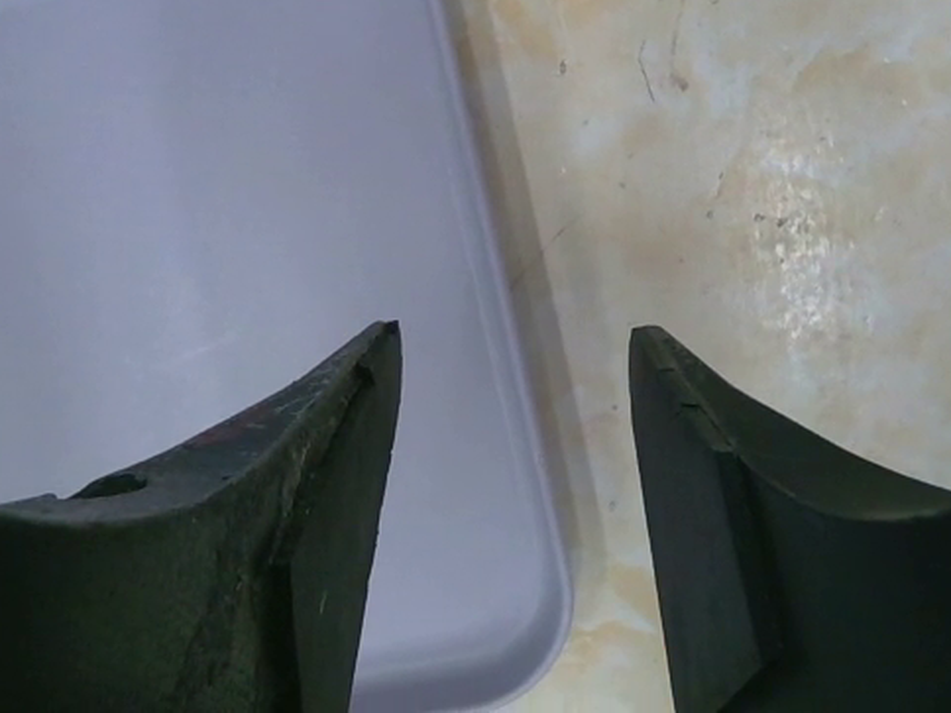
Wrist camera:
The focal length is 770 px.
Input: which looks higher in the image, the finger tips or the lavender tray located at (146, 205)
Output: the lavender tray located at (146, 205)
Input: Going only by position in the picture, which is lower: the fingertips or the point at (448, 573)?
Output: the point at (448, 573)
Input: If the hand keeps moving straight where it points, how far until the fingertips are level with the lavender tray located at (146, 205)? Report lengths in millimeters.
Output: 62
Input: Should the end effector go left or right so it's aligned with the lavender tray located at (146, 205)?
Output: left
